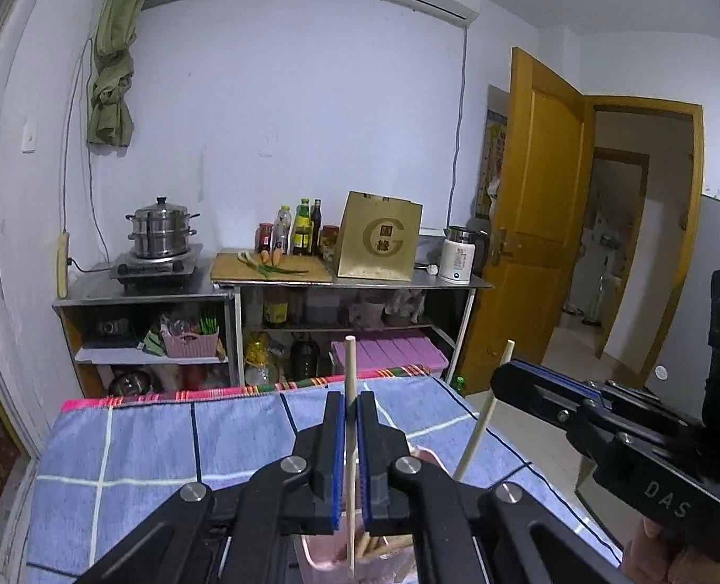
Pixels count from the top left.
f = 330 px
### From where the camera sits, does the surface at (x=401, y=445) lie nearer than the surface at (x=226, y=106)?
Yes

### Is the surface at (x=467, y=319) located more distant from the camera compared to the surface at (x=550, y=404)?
Yes

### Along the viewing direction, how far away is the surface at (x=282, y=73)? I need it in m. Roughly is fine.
The distance from the camera to the surface at (x=282, y=73) is 1.3 metres.

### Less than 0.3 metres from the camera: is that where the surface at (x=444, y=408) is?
No

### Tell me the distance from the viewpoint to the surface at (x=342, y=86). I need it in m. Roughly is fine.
Measured from the camera, the surface at (x=342, y=86) is 1.4 metres away.

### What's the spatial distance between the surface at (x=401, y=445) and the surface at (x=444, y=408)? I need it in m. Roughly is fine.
Measured in 3D, the distance from the surface at (x=401, y=445) to the surface at (x=444, y=408) is 0.5 metres.

